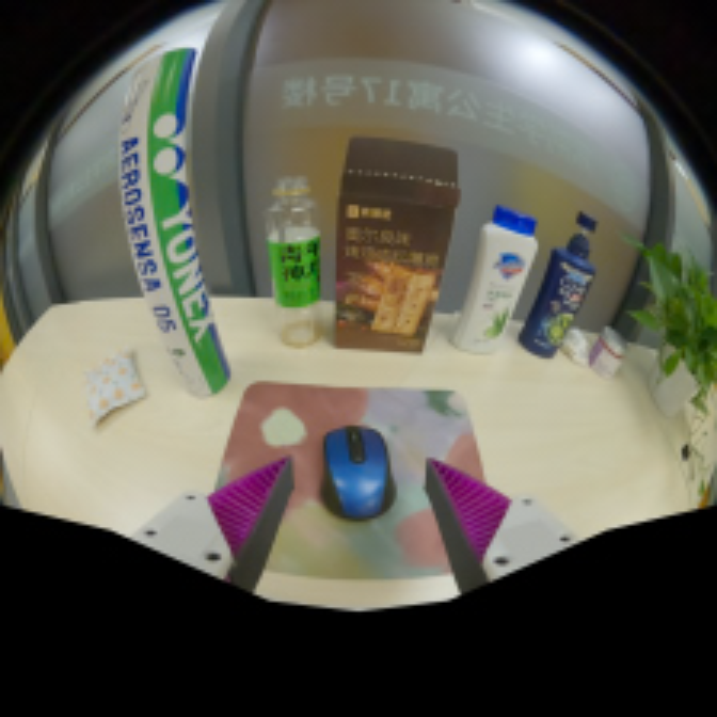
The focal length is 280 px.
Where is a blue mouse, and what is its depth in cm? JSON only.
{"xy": [356, 475], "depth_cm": 20.4}
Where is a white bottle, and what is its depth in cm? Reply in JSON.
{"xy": [500, 276], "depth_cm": 29.7}
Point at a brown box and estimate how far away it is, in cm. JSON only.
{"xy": [398, 244], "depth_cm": 27.0}
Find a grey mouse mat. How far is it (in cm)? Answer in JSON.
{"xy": [321, 417], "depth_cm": 28.5}
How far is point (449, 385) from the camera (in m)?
0.330
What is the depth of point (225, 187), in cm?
36.6
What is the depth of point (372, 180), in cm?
22.5
